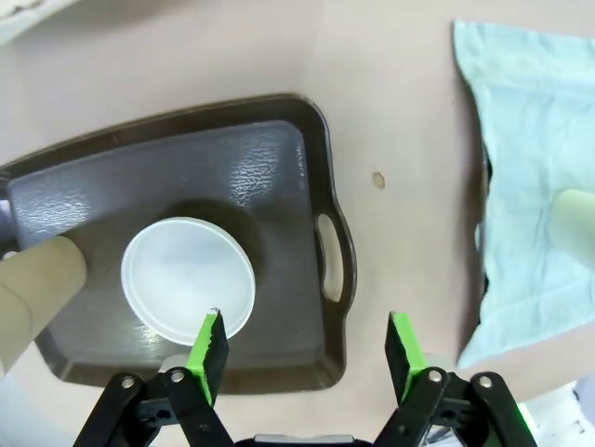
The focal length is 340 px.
<question>Is the distance from the camera to point [143, 241] greater than the distance to point [323, 250]? Yes or no?</question>
<answer>No</answer>
<question>Determine the additional camera distance of point [454, 294] over point [374, 19]. (Unit: cm)</question>
<answer>Approximately 8.0 cm</answer>
<question>Could you estimate how far point [94, 95] is from the camera, in cm?</question>
<answer>Approximately 26.2 cm</answer>
<question>Looking at this photo, is point [433, 378] farther from the camera than point [403, 40]? Yes or no?</question>
<answer>No</answer>
<question>Point [403, 40] to point [143, 241], how far, in cm?</question>
<answer>Approximately 27.8 cm</answer>
<question>For the log: distance between point [374, 19] and point [433, 378], in cm?</question>
<answer>Approximately 27.3 cm</answer>
<question>What's the straight distance from point [323, 250] over to point [454, 294], in cm?</question>
<answer>Approximately 15.0 cm</answer>
